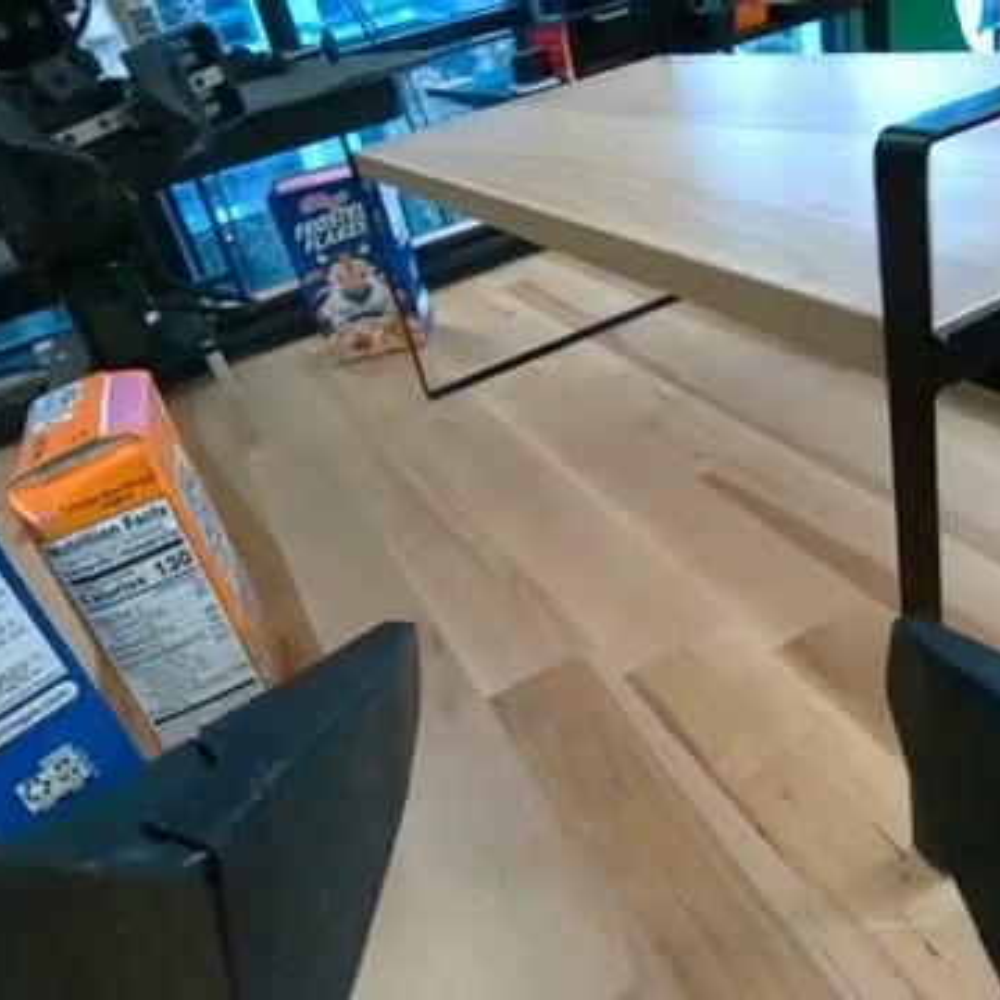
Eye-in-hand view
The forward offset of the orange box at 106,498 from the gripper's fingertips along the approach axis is 142 mm.
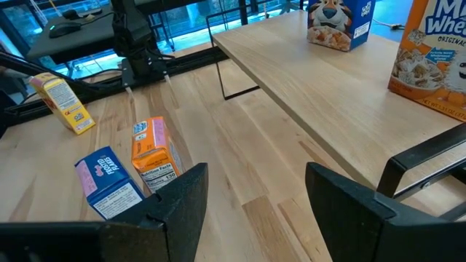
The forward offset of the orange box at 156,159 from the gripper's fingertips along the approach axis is 137 mm.
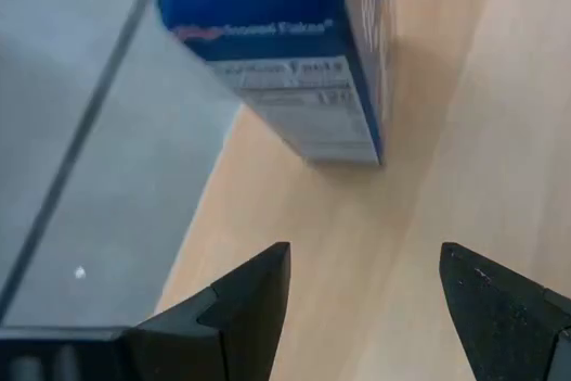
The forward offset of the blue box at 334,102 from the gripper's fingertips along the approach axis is 20 mm.
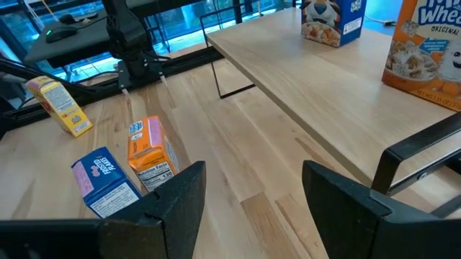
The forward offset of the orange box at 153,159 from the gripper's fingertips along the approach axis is 135 mm.
